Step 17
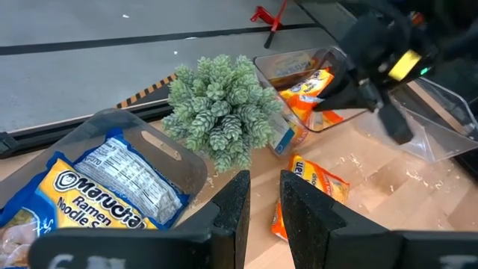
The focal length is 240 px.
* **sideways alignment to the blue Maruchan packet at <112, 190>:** Left: 6in.
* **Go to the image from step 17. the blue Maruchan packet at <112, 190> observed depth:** 10in.
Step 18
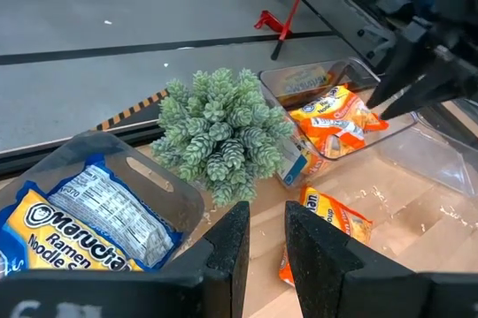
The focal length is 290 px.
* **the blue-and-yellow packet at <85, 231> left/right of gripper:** Left.
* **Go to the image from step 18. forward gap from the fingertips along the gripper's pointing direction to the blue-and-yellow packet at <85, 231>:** 4in.
